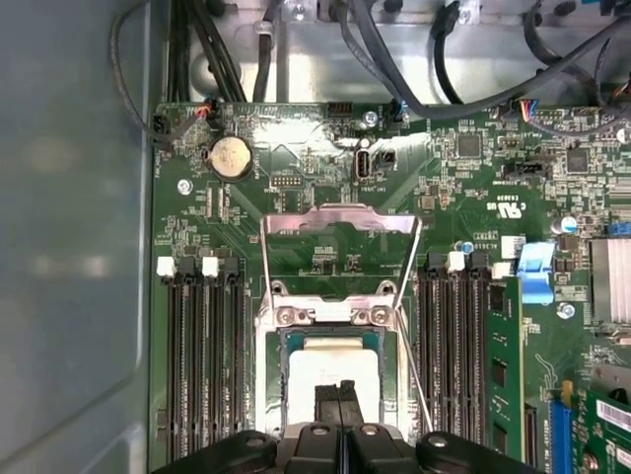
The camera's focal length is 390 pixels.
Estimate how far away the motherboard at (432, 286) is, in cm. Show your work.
True span ≈ 23.2 cm
Endpoints: (152, 285), (623, 288)
Span in pixels = √((623 - 152)² + (288 - 285)²) = 471 px
Depth = focal length × true span / span in pixels = 390 × 23.2 / 471 = 19.2 cm
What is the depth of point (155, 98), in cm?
20.1
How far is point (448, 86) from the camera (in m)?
0.207
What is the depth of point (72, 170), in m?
0.133
